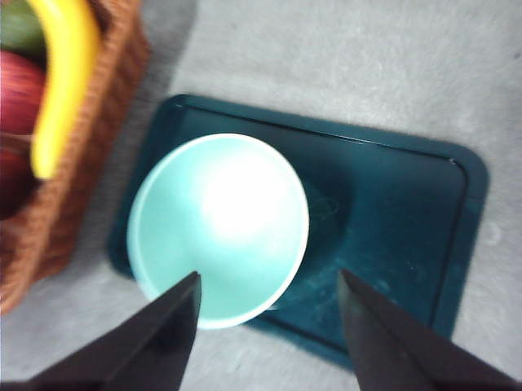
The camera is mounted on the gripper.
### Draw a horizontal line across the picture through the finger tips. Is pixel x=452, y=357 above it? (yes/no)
No.

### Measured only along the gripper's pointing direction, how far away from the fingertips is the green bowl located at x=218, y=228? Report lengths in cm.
15.9 cm along the approach axis.

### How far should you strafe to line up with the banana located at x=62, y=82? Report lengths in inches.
About 6.5 in left.

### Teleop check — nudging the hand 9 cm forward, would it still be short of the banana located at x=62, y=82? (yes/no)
Yes

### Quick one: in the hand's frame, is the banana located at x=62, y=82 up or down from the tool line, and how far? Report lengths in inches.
The up/down move of the end effector in its own frame that lines it up with the banana located at x=62, y=82 is 1.9 in up.

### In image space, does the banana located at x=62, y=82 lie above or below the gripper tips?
In the image, the banana located at x=62, y=82 is above the gripper tips.

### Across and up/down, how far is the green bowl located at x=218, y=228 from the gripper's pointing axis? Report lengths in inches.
The gripper should go 1.6 in left and 2.3 in down.

